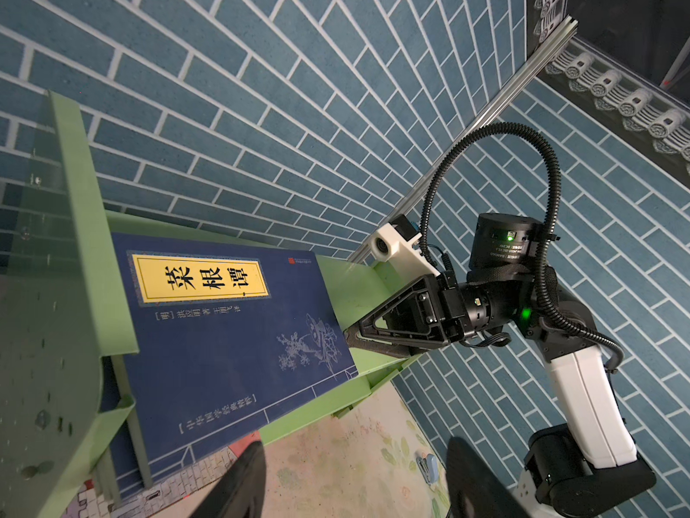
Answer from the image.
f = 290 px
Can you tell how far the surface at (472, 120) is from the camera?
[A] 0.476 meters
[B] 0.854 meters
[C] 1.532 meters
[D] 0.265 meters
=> [B] 0.854 meters
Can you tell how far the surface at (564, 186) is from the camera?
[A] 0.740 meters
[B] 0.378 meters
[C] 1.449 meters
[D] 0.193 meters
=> [A] 0.740 meters
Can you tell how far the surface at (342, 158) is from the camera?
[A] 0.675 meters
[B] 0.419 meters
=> [A] 0.675 meters
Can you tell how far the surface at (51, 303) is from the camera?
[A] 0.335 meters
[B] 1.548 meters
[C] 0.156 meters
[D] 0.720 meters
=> [C] 0.156 meters
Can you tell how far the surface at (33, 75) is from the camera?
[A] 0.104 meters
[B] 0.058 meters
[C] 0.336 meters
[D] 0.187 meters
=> [C] 0.336 meters
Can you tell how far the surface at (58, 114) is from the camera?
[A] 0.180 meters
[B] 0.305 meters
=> [A] 0.180 meters
